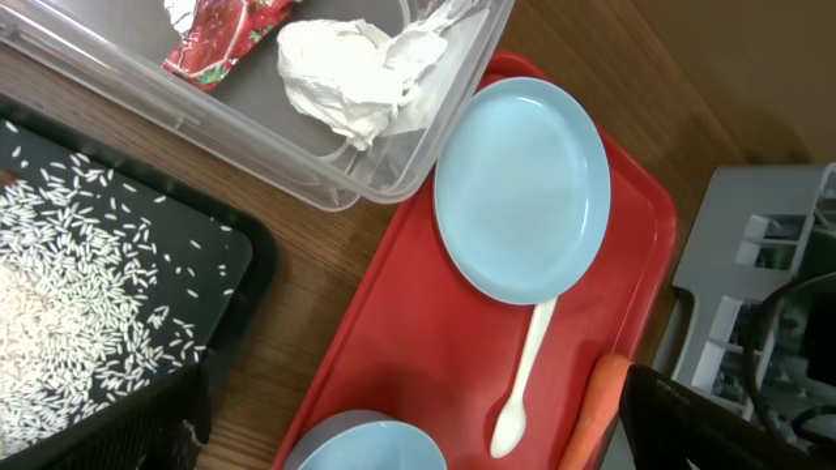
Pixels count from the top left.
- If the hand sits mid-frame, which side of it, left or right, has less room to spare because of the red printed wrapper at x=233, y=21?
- left
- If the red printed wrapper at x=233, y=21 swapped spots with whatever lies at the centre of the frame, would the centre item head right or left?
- left
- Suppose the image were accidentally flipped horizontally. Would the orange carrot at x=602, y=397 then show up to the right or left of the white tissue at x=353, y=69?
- left
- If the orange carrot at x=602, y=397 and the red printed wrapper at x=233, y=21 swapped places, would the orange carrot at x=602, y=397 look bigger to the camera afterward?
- yes
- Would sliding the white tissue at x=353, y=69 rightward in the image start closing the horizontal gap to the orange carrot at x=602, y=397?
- yes
